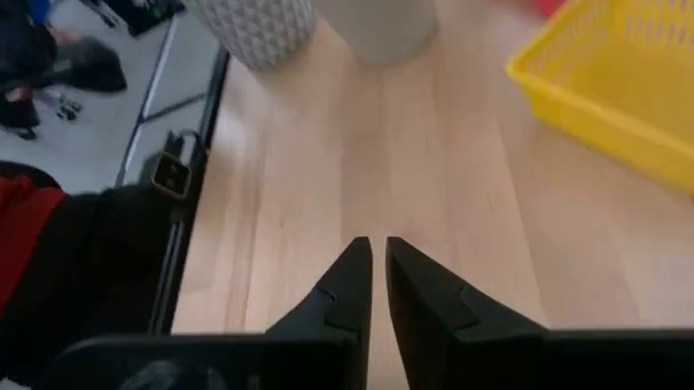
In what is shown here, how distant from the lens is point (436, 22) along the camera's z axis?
0.38m

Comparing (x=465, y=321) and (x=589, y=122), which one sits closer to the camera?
(x=465, y=321)

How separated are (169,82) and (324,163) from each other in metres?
2.44

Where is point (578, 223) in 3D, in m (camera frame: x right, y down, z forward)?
(0.151, 0.018, 0.240)

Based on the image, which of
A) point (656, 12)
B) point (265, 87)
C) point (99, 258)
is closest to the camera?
point (656, 12)

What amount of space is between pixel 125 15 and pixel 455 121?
700 millimetres

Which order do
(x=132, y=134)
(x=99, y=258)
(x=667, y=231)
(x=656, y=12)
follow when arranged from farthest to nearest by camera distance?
(x=132, y=134) → (x=99, y=258) → (x=656, y=12) → (x=667, y=231)

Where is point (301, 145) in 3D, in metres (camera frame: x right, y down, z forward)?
(-0.048, -0.053, 0.394)

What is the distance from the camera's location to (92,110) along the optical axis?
269.2cm

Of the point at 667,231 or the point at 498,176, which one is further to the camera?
the point at 498,176

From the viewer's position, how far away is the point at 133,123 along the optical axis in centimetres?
232.8

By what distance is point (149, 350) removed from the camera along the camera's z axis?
3.4 cm

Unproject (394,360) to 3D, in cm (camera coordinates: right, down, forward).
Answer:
(3.2, 11.3, 25.4)

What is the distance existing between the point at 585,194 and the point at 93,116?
3.14m

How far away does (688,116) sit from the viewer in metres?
0.24

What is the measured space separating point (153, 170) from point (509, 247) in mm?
355

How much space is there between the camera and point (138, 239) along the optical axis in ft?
1.95

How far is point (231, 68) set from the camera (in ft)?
1.74

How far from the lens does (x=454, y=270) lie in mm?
263

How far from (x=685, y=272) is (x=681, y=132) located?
9.2 centimetres

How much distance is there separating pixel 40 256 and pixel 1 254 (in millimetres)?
43

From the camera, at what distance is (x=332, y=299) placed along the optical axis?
6.9 cm

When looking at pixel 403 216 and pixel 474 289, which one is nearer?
pixel 474 289
